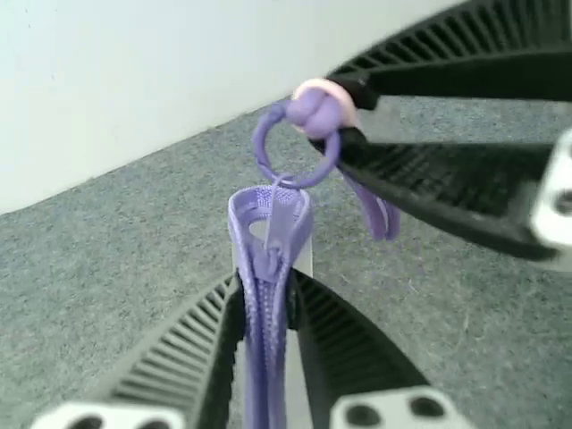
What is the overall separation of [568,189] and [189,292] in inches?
13.58

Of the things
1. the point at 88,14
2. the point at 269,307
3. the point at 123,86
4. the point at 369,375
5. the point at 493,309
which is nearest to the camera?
the point at 369,375

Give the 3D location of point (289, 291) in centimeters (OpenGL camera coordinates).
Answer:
(0.2, -2.5, -13.2)

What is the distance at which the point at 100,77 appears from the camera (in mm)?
434

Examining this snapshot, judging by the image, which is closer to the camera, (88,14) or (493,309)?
(493,309)

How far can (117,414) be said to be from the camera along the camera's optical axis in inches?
2.87

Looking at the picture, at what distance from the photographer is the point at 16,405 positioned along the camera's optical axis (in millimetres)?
327

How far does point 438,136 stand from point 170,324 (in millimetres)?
462

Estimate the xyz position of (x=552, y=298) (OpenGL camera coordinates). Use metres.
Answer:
(0.229, -0.070, -0.345)

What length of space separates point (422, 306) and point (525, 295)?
0.09m

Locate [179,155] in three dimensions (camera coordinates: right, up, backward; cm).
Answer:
(-13.5, 7.7, -51.7)

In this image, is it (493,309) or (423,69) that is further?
(493,309)

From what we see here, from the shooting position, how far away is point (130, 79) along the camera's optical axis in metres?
0.45

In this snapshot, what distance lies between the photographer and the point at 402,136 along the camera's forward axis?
1.633ft

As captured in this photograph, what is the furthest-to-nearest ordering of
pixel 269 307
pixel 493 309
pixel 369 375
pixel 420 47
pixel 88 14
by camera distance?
1. pixel 88 14
2. pixel 493 309
3. pixel 269 307
4. pixel 420 47
5. pixel 369 375

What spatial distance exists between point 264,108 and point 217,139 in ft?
0.28

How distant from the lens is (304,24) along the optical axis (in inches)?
20.70

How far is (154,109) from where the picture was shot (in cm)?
49.0

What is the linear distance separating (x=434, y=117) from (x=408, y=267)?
0.771 ft

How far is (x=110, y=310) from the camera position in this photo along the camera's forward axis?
37.7 centimetres

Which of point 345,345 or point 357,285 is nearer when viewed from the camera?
point 345,345

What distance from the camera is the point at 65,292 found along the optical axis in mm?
395

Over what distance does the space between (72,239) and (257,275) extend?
14.75 inches
